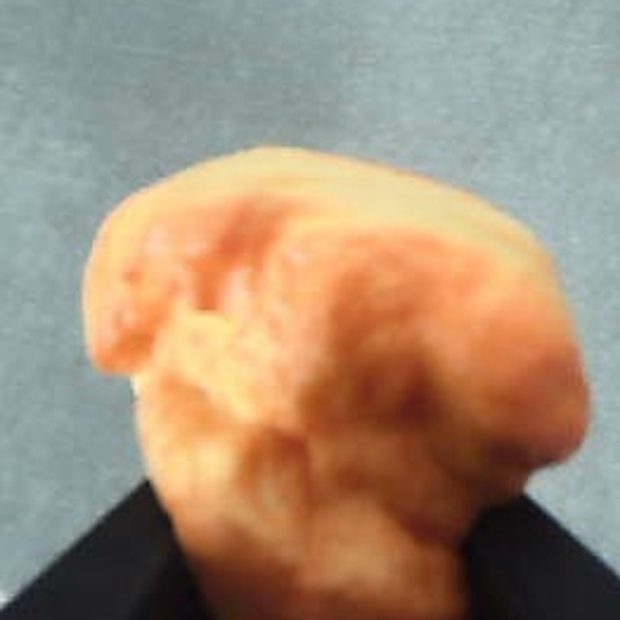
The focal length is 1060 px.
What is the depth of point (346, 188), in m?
0.10
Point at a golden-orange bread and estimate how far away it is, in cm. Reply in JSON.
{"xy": [334, 358], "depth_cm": 8.6}
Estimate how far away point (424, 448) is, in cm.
8.9
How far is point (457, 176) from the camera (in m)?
0.33
